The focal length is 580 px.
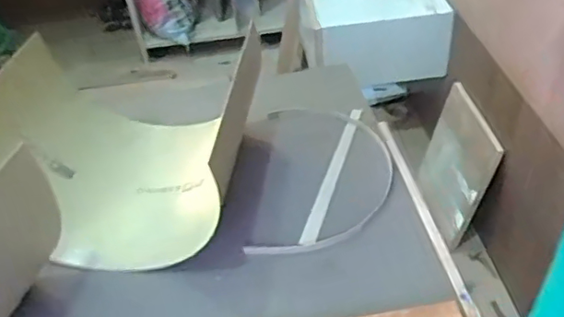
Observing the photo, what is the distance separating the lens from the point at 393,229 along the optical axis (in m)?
0.807

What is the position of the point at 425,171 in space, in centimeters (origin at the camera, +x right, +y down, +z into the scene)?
(40.5, 3.8, 162.9)

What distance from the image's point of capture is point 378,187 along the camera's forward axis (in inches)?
33.34

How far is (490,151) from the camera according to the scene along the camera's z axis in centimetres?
139.2

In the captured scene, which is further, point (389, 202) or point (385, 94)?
point (385, 94)

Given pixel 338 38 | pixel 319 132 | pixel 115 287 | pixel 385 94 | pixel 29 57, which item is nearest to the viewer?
pixel 115 287

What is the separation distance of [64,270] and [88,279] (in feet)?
0.122

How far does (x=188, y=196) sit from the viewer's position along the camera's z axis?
2.824 ft

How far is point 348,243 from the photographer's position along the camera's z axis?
795mm

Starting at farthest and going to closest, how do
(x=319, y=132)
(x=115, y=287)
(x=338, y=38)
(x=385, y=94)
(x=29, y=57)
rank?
1. (x=385, y=94)
2. (x=338, y=38)
3. (x=319, y=132)
4. (x=29, y=57)
5. (x=115, y=287)

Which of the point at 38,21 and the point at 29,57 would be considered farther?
the point at 38,21

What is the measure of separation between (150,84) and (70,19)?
0.371m

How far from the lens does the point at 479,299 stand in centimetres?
142.7

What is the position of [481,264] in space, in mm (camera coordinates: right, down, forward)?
(527, 279, 1521)

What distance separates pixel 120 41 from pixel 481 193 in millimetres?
1403

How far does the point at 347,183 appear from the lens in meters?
0.858

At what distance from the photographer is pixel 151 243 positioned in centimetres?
82.1

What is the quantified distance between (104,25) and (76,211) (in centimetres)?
145.1

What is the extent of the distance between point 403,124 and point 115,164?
113.8cm

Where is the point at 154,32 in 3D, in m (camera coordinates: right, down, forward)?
(-0.463, -0.457, 2.093)

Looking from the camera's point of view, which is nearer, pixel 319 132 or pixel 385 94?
pixel 319 132

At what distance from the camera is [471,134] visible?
4.943 feet

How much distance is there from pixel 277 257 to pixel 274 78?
1.424 feet
